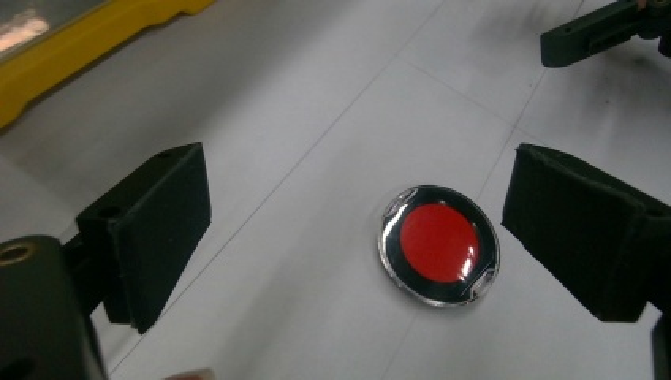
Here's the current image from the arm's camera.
The real-world width of the red disc is close to 4.0 cm.
In camera coordinates, the red disc has a depth of 17.2 cm.
